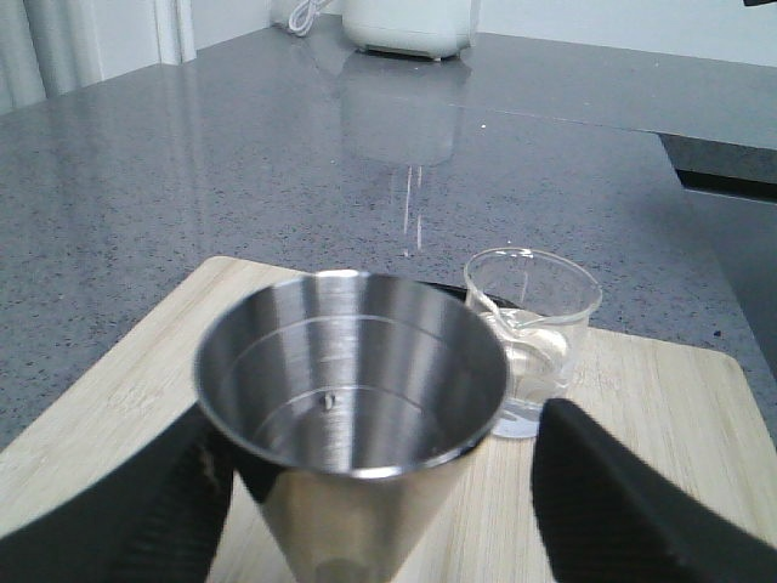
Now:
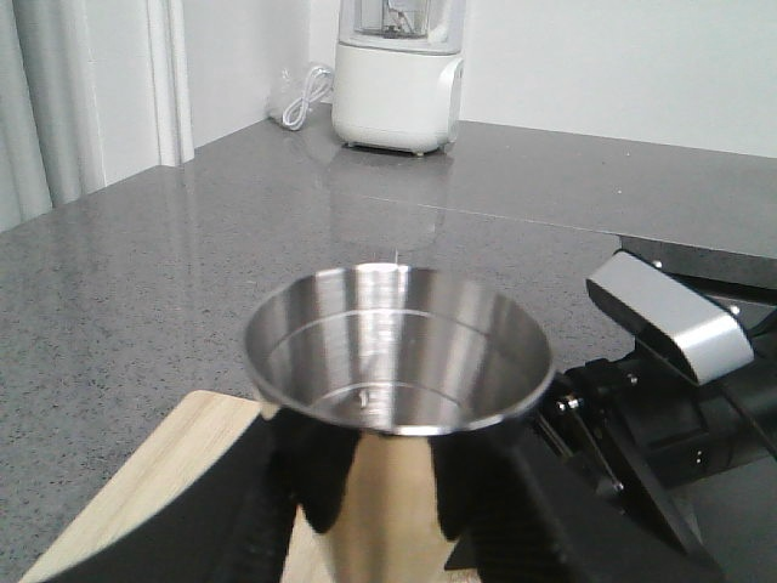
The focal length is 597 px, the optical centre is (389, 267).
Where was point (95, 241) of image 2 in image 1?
[94, 127]
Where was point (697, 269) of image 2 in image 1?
[741, 170]
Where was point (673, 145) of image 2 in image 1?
[703, 57]
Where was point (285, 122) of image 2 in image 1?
[292, 26]
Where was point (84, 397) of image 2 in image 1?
[90, 267]
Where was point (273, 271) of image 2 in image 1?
[290, 159]
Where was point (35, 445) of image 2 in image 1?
[37, 309]
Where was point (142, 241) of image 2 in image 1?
[145, 129]
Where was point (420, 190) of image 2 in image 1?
[441, 91]
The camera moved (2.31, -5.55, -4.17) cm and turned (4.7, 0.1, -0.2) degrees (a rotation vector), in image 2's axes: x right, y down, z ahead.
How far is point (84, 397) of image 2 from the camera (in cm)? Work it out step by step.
In image 1: (90, 267)
Lens distortion: small
Without the rotation = (90, 267) rotated by (-4.7, -0.1, 0.2) degrees = (88, 315)
Disparity in y = 315 - 397 = -82 px
Pixels from centre = 315 - 267 = 48 px
Depth = (focal length * move down - pixels from centre * move ahead) / disparity = (597 * (-5.55) - 48 * (-4.17)) / (-82) = (-3313.35 - (-200.16)) / (-82) = -3113.19 / (-82) = 38.0 cm
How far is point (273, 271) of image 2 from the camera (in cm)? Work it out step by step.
In image 1: (290, 159)
Lens distortion: small
Without the rotation = (290, 159) rotated by (-4.7, -0.1, 0.2) degrees = (290, 209)
Disparity in y = 209 - 271 = -62 px
Pixels from centre = 209 - 267 = -58 px
Depth = (focal length * move down - pixels from centre * move ahead) / disparity = (597 * (-5.55) - (-58) * (-4.17)) / (-62) = (-3313.35 - 241.86) / (-62) = -3555.21 / (-62) = 57.3 cm
